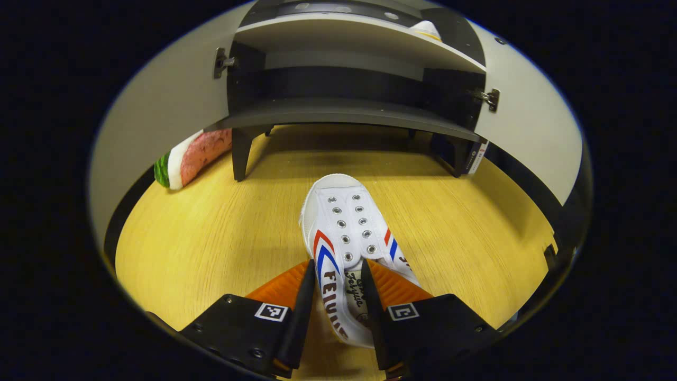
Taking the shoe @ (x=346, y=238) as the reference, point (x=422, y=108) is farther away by 0.25 metres.
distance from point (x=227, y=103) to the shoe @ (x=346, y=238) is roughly 0.25 metres
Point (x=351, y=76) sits 0.36 metres from the camera.
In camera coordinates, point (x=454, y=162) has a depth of 0.31 metres.
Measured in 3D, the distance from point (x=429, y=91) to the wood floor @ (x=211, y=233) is 0.62 metres.
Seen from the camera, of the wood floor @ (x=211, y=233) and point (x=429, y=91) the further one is point (x=429, y=91).
